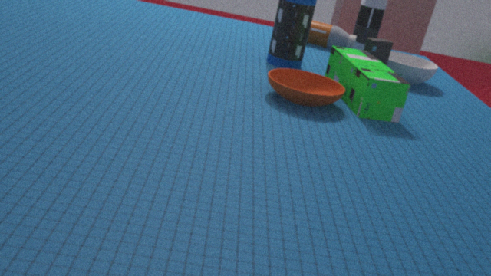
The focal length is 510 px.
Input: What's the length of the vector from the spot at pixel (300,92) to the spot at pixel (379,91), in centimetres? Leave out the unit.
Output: 11
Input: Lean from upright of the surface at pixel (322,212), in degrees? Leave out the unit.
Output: 90
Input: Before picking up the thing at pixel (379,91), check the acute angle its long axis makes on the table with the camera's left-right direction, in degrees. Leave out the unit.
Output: 82
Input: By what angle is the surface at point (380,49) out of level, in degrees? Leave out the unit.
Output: 90
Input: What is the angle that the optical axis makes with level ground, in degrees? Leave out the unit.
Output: 23
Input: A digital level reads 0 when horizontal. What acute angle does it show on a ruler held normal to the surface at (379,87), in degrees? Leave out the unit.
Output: 0
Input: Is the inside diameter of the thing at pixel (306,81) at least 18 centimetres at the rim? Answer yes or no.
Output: No.
